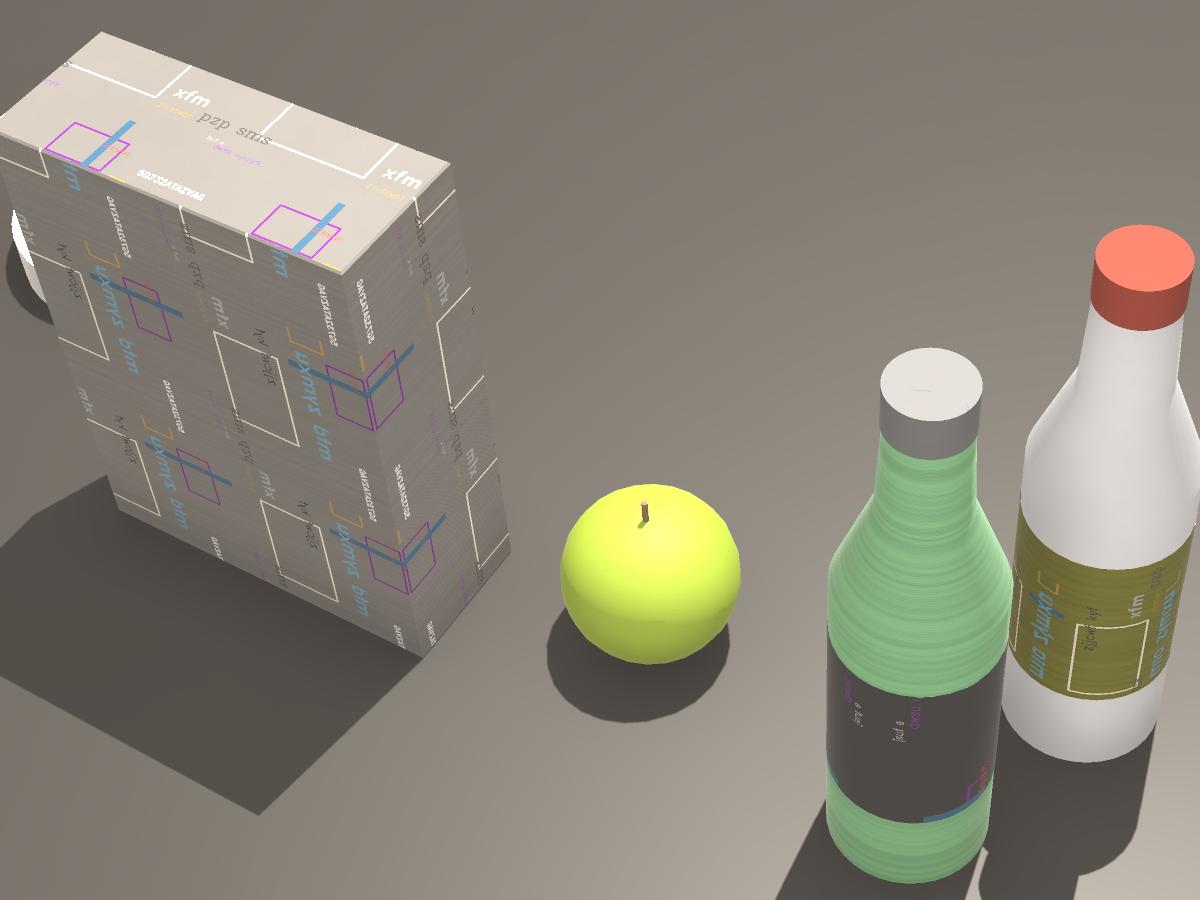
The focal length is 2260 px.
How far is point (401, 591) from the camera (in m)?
0.875
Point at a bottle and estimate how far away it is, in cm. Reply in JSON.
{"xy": [917, 637], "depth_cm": 71.5}
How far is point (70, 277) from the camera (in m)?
0.852
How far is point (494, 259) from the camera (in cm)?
105.7
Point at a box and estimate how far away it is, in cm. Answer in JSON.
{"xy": [266, 332], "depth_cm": 79.9}
